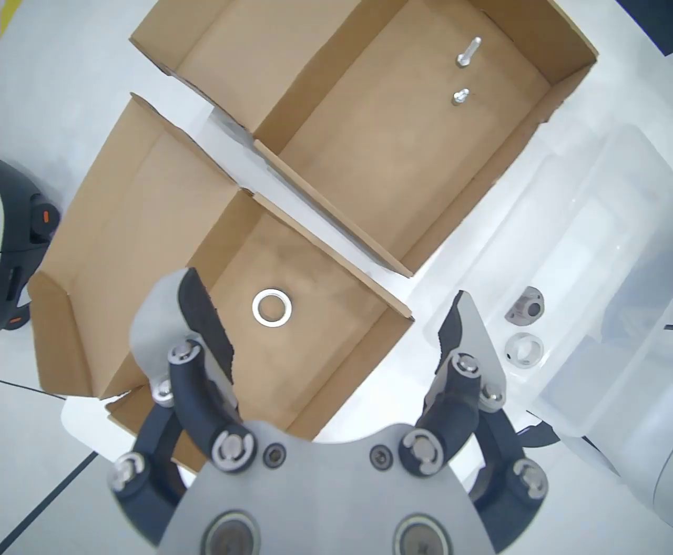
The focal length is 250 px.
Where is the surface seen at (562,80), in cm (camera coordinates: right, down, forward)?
(28.4, -24.2, 27.0)

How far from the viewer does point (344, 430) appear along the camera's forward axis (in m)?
0.36

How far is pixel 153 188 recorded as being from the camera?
0.31 m

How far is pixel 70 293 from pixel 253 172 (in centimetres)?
35.5

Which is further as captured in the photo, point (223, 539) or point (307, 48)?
point (307, 48)

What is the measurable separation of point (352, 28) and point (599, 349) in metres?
0.54

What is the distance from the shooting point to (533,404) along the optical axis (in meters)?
0.36

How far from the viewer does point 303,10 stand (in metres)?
0.24

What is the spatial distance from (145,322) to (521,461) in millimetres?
123

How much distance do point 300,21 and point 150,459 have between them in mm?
359

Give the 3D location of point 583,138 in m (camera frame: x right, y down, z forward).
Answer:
(0.341, -0.189, 0.303)

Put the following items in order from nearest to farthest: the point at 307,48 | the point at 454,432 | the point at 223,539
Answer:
1. the point at 223,539
2. the point at 454,432
3. the point at 307,48

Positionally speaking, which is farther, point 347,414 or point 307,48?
point 347,414

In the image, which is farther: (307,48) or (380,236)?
(380,236)

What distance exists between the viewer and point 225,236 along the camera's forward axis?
0.924 feet

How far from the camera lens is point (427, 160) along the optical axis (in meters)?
0.31

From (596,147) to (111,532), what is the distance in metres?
2.44

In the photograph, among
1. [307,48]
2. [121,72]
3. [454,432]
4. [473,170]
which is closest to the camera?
[454,432]

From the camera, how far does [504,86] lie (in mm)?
290

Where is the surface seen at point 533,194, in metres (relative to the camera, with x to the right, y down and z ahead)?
(0.269, -0.112, 0.315)

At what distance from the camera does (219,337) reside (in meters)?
0.10

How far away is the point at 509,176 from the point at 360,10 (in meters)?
0.25

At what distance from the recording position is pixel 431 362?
350 millimetres
